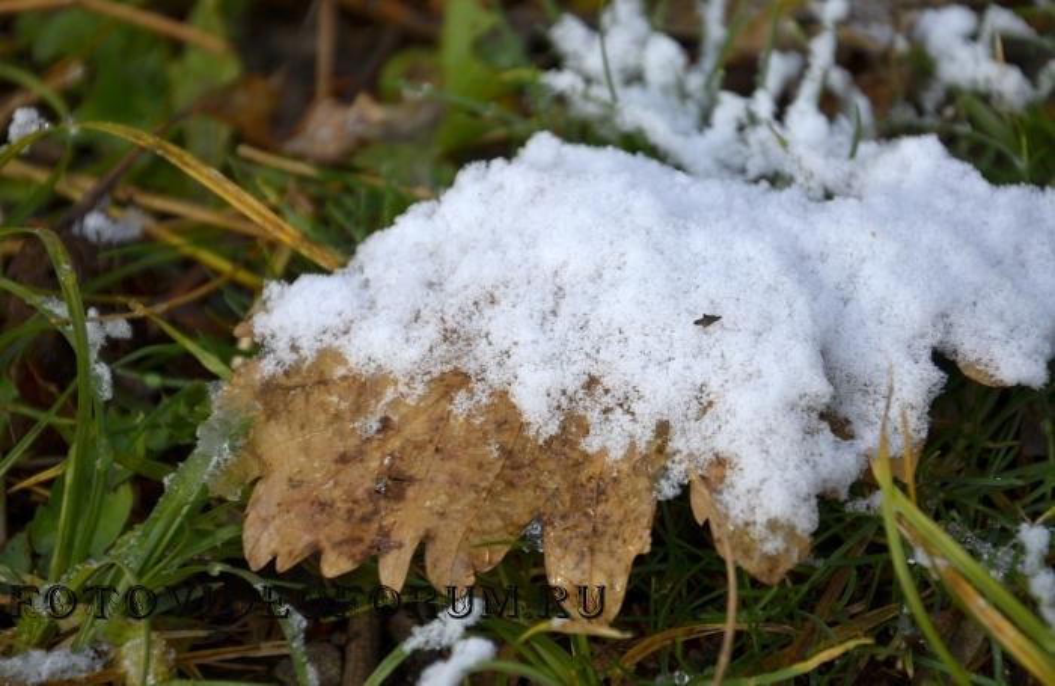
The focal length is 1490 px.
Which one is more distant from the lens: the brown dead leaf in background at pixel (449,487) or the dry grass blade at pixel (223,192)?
The dry grass blade is further.
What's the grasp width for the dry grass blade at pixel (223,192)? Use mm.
Approximately 3 mm.
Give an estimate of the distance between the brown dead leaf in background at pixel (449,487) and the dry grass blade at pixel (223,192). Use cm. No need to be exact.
Around 7 cm, point to point.
